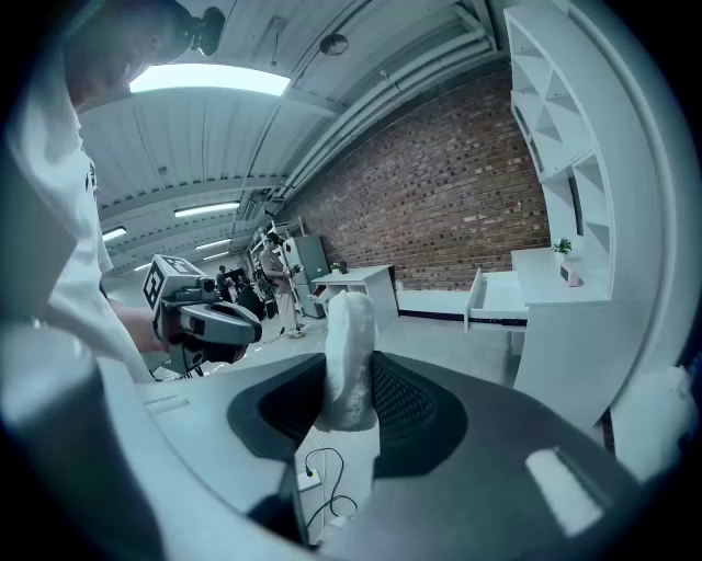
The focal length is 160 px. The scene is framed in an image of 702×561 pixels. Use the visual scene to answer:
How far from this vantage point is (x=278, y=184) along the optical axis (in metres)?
2.937

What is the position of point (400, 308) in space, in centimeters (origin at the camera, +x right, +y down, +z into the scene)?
(71.3, 45.3, 226.2)

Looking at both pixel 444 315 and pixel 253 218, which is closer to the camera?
pixel 444 315

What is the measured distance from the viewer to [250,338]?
0.571 ft

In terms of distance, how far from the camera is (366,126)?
166.7cm

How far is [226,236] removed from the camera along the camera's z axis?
14.569ft

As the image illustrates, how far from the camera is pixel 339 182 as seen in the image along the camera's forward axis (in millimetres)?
2355

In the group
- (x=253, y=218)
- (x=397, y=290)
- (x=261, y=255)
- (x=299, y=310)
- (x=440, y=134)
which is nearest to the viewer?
(x=440, y=134)

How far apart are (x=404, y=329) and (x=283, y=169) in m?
3.461

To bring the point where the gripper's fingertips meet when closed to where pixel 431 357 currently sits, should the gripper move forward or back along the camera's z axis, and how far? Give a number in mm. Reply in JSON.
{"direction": "forward", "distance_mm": 1221}

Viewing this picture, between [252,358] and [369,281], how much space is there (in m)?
2.001

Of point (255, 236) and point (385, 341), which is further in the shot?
point (255, 236)

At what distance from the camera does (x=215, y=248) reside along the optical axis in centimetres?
438.6

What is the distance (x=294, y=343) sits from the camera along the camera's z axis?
7.436 feet

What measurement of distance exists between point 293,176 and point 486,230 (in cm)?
281.7

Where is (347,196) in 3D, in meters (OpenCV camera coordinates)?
(-0.050, -1.209, 2.357)

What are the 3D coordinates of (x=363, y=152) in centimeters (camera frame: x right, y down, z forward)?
(17.5, -164.8, 189.8)

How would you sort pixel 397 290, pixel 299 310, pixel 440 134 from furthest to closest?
pixel 299 310, pixel 397 290, pixel 440 134

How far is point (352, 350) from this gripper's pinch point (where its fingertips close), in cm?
1.3

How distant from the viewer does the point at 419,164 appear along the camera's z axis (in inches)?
59.21

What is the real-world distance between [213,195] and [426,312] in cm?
433.4

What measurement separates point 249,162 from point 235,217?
231.0 centimetres

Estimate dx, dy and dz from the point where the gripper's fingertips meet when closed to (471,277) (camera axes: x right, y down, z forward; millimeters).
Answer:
(1273, -39, 1407)

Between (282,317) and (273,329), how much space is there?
1082 millimetres

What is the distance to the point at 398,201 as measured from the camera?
6.006 feet

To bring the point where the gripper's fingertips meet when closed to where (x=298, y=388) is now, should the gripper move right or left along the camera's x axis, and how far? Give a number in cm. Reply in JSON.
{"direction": "left", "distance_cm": 1.9}

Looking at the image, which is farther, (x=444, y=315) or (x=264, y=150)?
(x=264, y=150)
